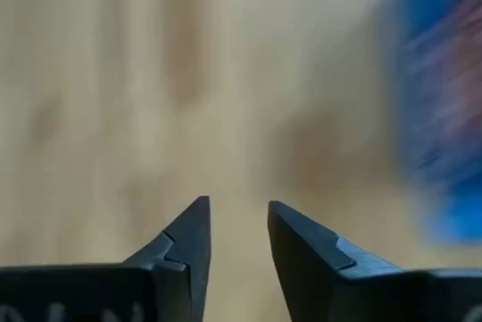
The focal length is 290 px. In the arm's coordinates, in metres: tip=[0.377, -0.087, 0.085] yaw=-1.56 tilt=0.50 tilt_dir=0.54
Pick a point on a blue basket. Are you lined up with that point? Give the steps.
Blue basket: pixel (451, 134)
Spot straight below the gripper: (272, 197)
Offset right in the picture ≈ 0.102 m
Offset up in the picture ≈ 0.038 m
Picture right, in the arm's axes = (cos(yaw), sin(yaw)) = (cos(-1.56), sin(-1.56)) = (0.011, -1.000)
Picture up, in the arm's axes = (-sin(yaw), cos(yaw)) = (1.000, 0.011)
Move = offset right × picture right + offset up × picture up = 0.102 × (0.011, -1.000) + 0.038 × (1.000, 0.011) = (0.039, -0.102) m
Target = tip + move = (0.377, -0.087) + (0.039, -0.102) = (0.416, -0.189) m
Distance to move = √(0.039² + (-0.102)²) = 0.109 m
Lined up (within 0.02 m)? 0.109 ≥ 0.02, so no
